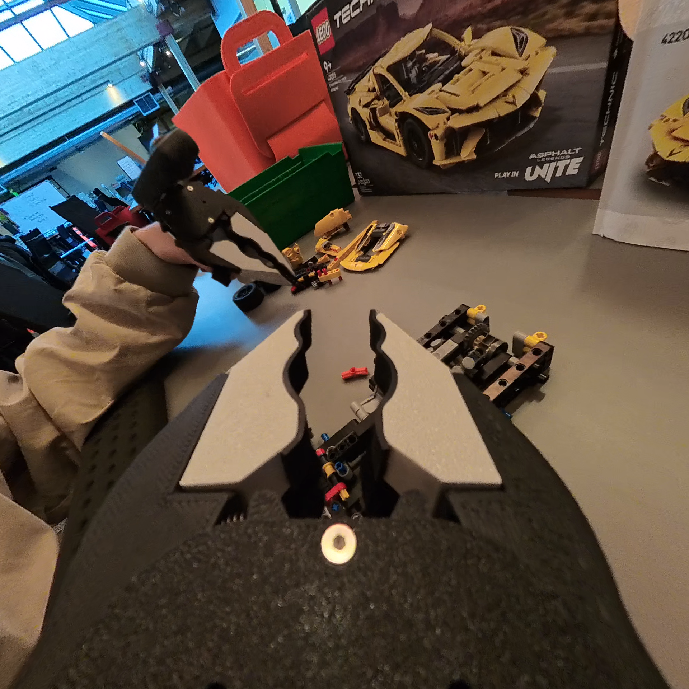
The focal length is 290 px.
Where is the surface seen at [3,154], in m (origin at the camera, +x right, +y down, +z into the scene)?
(-5.192, -2.884, 4.396)

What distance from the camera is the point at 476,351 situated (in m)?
0.20

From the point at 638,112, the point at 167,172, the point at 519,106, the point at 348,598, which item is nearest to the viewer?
the point at 348,598

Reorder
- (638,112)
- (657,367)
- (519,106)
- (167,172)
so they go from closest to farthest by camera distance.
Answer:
(657,367) → (638,112) → (167,172) → (519,106)

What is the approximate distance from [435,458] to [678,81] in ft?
0.95

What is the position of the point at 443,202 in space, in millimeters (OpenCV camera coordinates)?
(148, -213, 433)

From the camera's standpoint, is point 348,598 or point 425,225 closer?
point 348,598

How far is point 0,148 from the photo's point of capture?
14.299ft

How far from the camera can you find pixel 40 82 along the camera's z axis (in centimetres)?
430.9

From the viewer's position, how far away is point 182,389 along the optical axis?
1.209 ft

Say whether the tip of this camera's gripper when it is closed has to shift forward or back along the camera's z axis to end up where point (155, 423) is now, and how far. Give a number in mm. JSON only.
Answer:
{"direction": "forward", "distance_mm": 163}

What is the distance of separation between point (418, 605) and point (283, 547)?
0.89 inches

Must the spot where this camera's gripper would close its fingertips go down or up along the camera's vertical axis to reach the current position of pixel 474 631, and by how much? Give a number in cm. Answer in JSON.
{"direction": "down", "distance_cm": 5.5}

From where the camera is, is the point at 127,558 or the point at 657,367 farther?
the point at 657,367

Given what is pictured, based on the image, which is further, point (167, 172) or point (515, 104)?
point (515, 104)

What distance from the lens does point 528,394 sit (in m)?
0.20

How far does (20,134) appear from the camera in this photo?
14.558ft

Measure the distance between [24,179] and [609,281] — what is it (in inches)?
293.84

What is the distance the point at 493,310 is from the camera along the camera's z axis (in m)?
0.26

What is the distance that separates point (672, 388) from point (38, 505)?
0.57 m

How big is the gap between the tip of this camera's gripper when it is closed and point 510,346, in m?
0.15

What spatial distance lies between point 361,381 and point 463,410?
0.598 ft

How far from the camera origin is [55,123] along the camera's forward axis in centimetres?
463.1

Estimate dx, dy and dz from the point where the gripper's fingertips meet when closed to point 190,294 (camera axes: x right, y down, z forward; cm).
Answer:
(-21.7, -5.5, 25.5)

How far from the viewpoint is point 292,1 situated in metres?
4.77

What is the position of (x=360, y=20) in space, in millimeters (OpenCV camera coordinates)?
(21, -418, 373)

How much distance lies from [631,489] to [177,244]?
41.7cm
